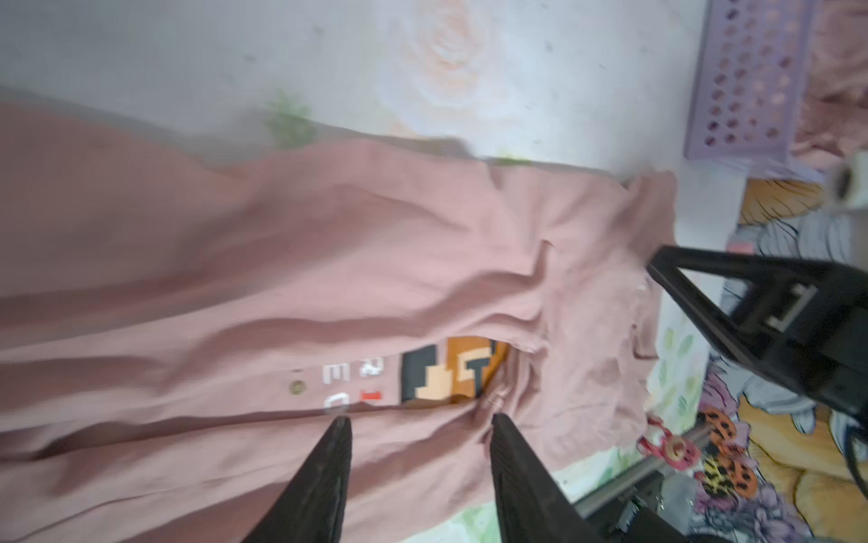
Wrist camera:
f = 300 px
For the quickest grab of the dusty-pink garment near (188, 281), should the gripper parked at the right or left edge of the picture be used?
=> Left
Counting pixel columns from the left edge, does the dusty-pink garment near (188, 281) come after the middle column?
=> No
To drag the lilac basket near (748, 93) toward the centre of the photo, which way should it be pulled, left or right?
=> Left
